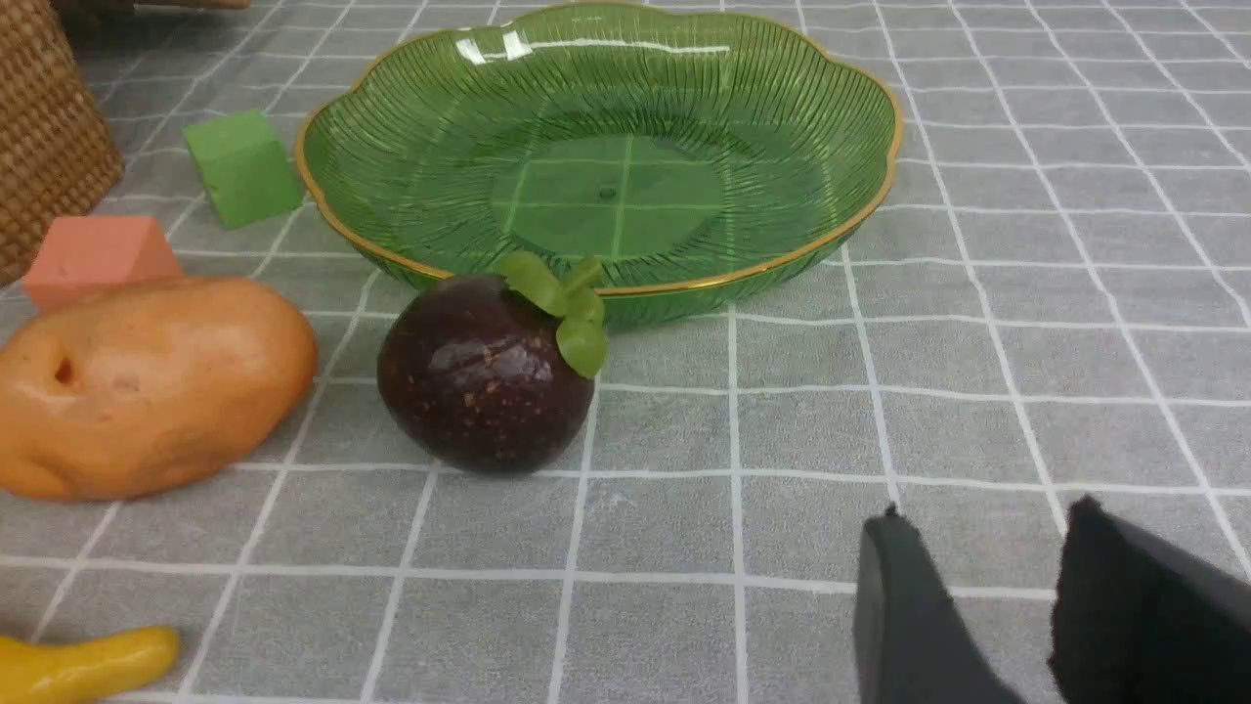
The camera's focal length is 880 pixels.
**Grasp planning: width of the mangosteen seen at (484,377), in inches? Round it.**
Best guess: 3 in.

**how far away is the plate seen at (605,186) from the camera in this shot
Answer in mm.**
Estimated at 414 mm.

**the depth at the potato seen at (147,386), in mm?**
Close to 249 mm.

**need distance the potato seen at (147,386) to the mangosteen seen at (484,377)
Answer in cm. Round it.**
Roughly 9 cm.

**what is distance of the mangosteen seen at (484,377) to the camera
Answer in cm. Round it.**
The depth is 25 cm.

